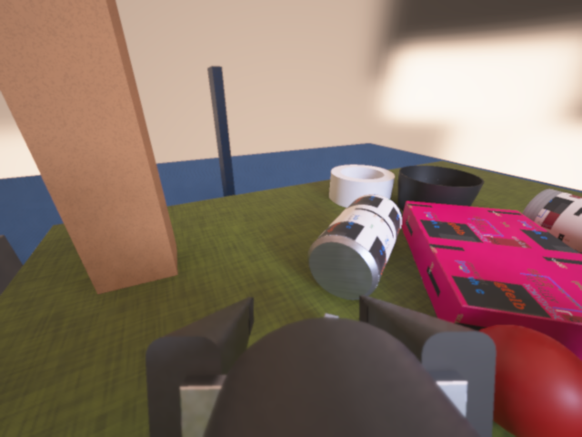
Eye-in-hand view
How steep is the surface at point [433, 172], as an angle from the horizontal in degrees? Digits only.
84
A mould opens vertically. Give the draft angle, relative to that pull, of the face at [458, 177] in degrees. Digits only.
6
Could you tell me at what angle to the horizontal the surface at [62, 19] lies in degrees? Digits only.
90
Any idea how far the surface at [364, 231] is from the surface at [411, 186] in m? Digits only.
0.203
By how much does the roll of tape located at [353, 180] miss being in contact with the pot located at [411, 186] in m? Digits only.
0.006
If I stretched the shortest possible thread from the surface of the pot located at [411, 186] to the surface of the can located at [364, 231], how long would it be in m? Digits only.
0.099
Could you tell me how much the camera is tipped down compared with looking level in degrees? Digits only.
27
